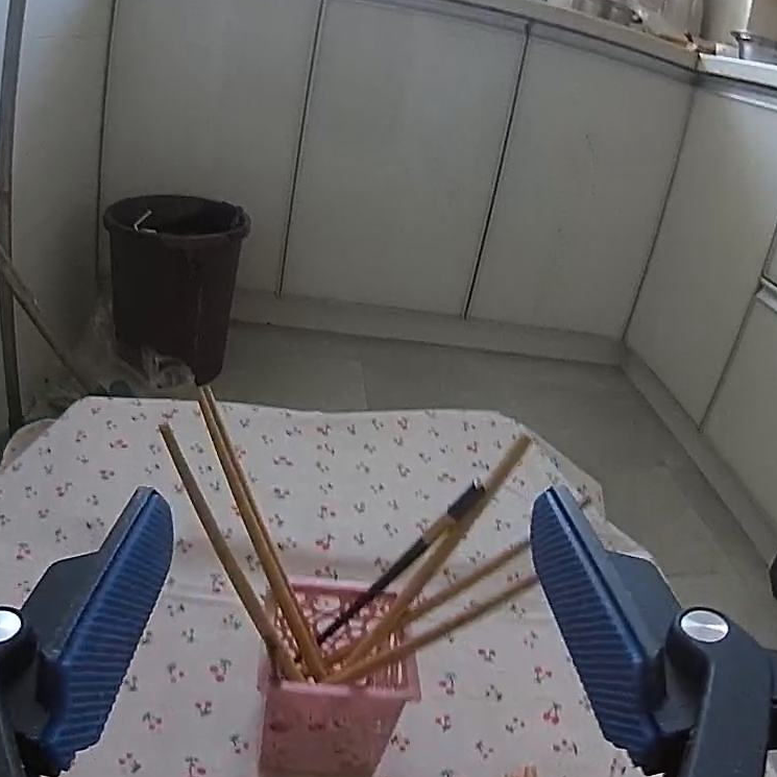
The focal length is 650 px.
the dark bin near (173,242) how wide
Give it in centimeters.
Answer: 21.3 centimeters
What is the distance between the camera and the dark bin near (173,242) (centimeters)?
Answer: 97.5 centimeters
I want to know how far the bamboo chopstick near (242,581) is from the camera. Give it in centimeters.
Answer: 26.7 centimeters
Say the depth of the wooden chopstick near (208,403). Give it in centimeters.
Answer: 32.2 centimeters
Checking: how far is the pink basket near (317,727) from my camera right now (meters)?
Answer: 0.288 meters
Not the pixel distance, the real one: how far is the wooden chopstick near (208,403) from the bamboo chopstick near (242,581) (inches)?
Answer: 3.8 inches
